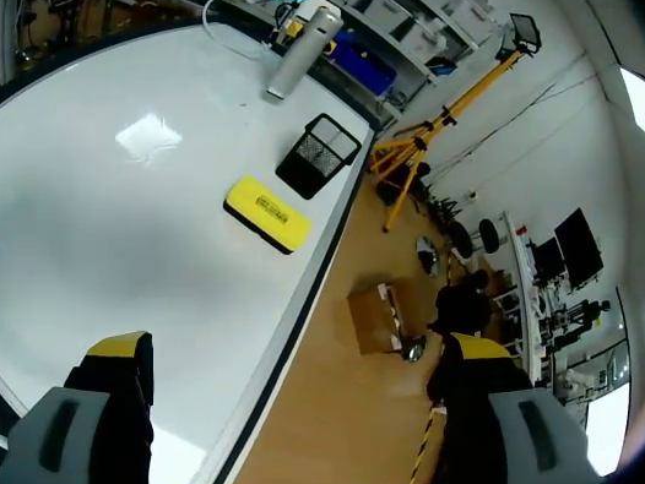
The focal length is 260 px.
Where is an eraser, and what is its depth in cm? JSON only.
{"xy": [267, 213], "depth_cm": 31.3}
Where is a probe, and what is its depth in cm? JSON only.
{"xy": [296, 48], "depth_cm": 36.0}
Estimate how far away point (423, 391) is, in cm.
130.9
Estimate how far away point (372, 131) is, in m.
0.66
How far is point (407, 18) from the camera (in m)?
1.19
